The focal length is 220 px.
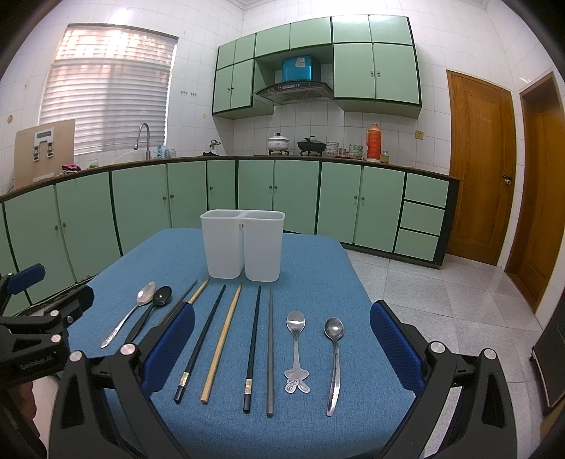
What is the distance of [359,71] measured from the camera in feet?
4.671

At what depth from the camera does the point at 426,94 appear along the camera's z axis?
4.956 feet

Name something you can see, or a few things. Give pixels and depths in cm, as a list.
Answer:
- blue table (317,268): 47.2 cm
- white two-compartment holder (243,245): 40.0 cm
- rabbit-handled spoon (296,349): 25.4 cm
- silver spoon (145,293): 31.4 cm
- plain steel spoon (334,363): 22.7 cm

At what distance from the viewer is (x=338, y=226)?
1.914m

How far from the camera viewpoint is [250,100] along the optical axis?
204.8cm

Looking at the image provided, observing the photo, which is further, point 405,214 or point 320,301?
point 405,214

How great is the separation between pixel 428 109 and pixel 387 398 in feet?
8.222

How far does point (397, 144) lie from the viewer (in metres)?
1.880

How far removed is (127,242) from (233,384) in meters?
1.604

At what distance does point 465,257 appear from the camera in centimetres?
182.0

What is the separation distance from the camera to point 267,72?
2.112 m

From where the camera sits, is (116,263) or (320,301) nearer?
(320,301)

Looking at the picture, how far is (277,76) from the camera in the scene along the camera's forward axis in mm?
2246

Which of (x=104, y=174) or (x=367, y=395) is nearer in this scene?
(x=367, y=395)

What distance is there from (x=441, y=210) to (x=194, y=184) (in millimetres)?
2140

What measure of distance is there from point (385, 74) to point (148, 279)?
215.4 centimetres

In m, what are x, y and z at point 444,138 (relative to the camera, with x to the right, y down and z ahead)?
(1.675, -1.058, 1.587)

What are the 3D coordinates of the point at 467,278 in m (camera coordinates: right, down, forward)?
(1.647, 0.335, 1.395)
